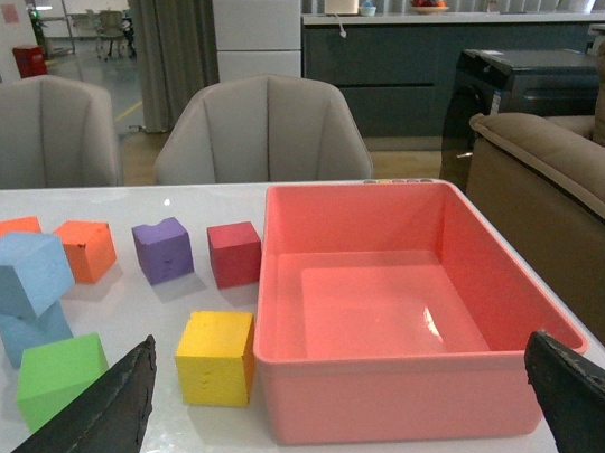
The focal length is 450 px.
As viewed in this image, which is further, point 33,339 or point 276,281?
point 276,281

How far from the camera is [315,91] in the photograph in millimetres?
1066

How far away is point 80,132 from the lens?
1.03 metres

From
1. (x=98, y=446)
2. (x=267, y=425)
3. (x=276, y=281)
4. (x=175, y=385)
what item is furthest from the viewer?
(x=276, y=281)

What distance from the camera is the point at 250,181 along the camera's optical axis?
1092mm

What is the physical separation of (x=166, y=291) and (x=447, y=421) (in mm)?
366

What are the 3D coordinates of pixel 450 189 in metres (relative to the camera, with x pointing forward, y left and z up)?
(0.597, -0.195, 0.048)

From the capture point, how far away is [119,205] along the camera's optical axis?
804 millimetres

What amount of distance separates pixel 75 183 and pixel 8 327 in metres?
0.71

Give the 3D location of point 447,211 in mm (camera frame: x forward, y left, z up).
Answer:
(605, -194, 19)

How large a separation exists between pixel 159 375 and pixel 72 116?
82.3 cm

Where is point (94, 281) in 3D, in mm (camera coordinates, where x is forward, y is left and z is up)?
(574, 274, -72)

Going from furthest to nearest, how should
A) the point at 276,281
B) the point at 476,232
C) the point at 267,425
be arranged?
the point at 276,281, the point at 476,232, the point at 267,425

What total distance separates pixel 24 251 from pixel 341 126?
0.75 metres

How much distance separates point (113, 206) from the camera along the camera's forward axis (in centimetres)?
79.9

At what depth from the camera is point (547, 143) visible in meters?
1.34

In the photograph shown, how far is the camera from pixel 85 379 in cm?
34.6

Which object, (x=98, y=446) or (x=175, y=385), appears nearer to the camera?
(x=98, y=446)

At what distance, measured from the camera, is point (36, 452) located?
0.07 metres

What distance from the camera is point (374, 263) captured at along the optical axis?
61.5cm

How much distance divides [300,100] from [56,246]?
29.46 inches

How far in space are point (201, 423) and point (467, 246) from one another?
35.7 cm

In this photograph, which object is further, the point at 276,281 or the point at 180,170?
the point at 180,170
